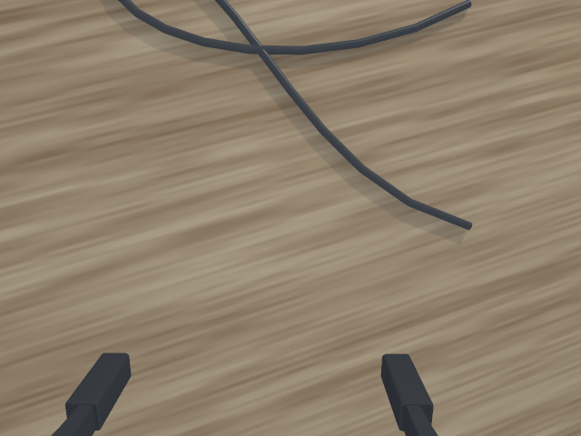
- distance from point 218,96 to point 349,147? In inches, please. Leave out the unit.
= 2.5
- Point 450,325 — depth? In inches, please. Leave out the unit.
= 7.8
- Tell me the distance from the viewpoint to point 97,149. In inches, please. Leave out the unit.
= 7.1
